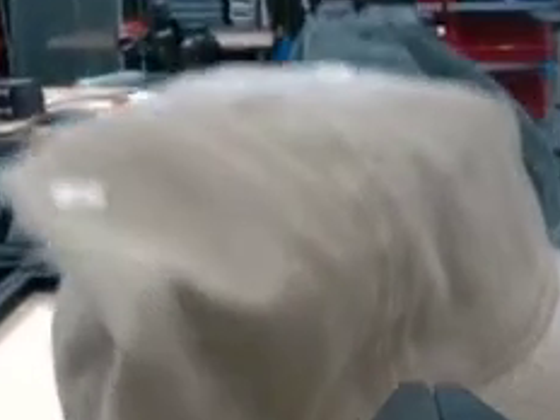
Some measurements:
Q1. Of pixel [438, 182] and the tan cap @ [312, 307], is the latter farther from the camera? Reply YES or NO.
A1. NO

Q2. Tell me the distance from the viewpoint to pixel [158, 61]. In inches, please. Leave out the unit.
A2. 110.1

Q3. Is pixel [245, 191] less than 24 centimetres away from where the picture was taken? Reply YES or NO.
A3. YES

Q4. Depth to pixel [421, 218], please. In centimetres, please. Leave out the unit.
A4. 14.9

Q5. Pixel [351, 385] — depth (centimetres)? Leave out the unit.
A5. 14.2

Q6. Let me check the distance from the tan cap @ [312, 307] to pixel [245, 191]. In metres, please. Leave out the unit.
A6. 0.022

